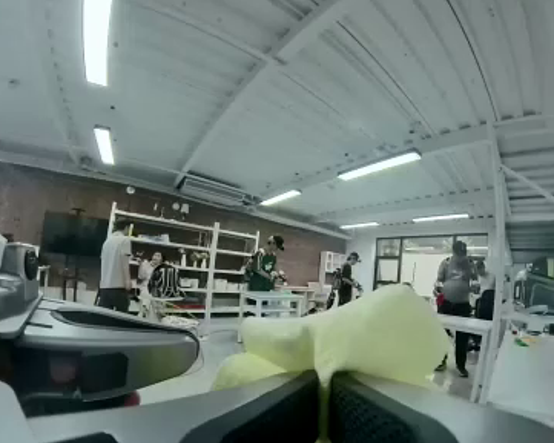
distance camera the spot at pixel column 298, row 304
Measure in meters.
I'd say 3.403 m.
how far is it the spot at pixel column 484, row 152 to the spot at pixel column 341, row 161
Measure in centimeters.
Roughly 210.8 cm in a straight line.
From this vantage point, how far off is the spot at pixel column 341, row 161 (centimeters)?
Its depth is about 351.9 cm.
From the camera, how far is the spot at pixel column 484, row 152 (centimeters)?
Roughly 237.7 cm from the viewpoint.
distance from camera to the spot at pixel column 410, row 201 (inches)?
It's roughly 175.7 in from the lens.
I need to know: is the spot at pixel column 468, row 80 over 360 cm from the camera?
Nope
